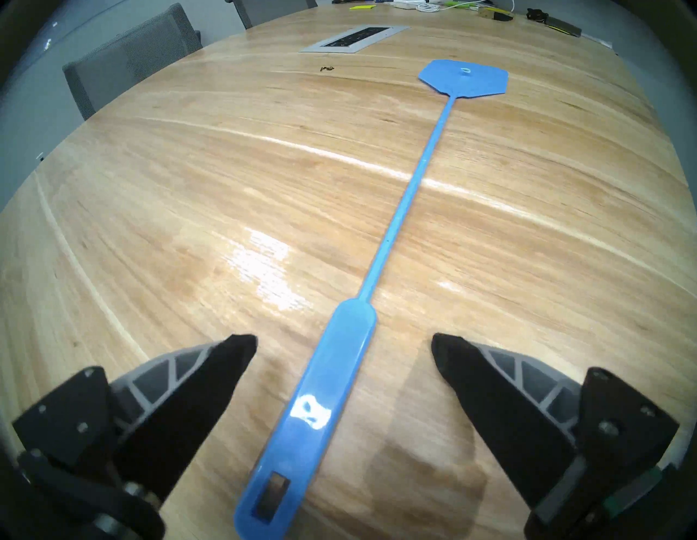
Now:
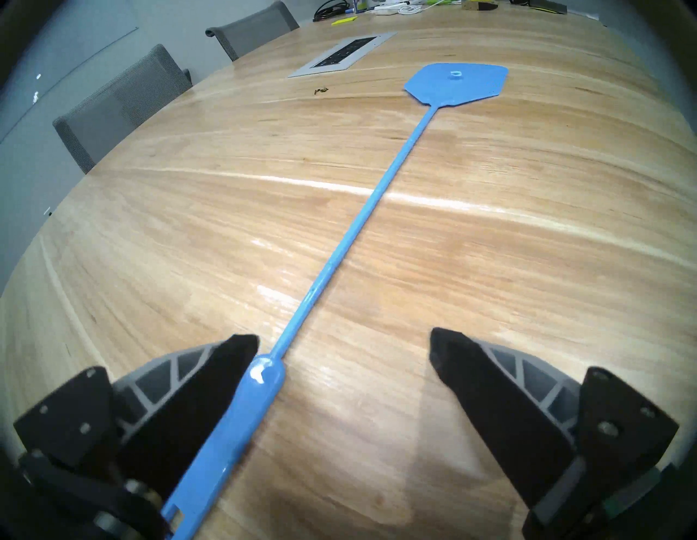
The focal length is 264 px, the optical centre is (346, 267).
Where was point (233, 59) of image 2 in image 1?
[247, 27]
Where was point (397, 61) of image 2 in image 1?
[403, 54]
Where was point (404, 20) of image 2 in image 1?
[419, 16]
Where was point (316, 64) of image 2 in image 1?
[327, 44]
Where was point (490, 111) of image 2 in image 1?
[476, 110]
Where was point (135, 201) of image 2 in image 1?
[136, 147]
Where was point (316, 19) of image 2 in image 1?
[335, 1]
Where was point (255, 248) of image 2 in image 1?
[246, 196]
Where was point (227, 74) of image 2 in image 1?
[239, 40]
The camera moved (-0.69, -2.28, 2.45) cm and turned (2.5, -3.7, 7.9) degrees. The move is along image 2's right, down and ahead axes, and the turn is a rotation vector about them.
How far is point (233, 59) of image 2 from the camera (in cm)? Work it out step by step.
Same point in image 1: (247, 27)
Lens distortion: too large to triangulate
Depth by eye ≈ 84.1 cm
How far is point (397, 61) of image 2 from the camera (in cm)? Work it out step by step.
Same point in image 1: (403, 54)
Lens distortion: too large to triangulate
Depth by eye ≈ 35.2 cm
